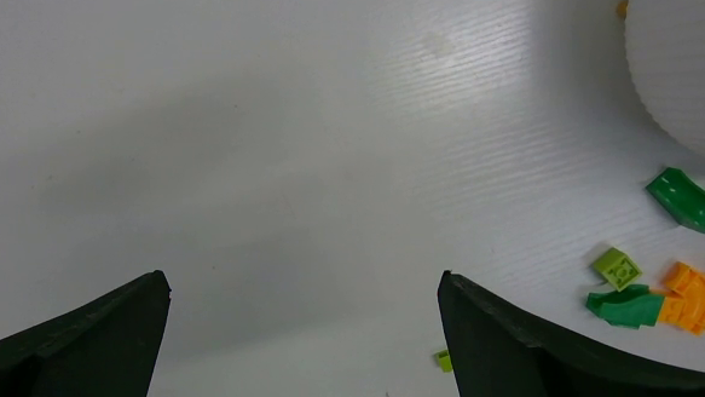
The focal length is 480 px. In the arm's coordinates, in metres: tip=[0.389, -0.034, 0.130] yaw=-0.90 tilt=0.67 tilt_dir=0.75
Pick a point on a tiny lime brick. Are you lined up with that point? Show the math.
Tiny lime brick: at (614, 265)
Spot straight below the gripper: (323, 214)
Offset right in the picture ≈ 0.161 m
Offset up in the picture ≈ -0.028 m
Picture right, in the arm's axes = (cos(yaw), sin(yaw)) = (cos(-0.90), sin(-0.90)) = (0.622, -0.783)
Picture up, in the arm's axes = (-sin(yaw), cos(yaw)) = (0.783, 0.622)
Move = offset right * picture right + offset up * picture up = 0.161 * (0.622, -0.783) + (-0.028) * (0.783, 0.622) = (0.078, -0.143) m
New position = tip + move = (0.389, -0.034) + (0.078, -0.143) = (0.467, -0.177) m
Distance to move = sqrt(0.078^2 + (-0.143)^2) = 0.163 m
Lined up (within 0.02 m)? 0.163 >= 0.02, so no
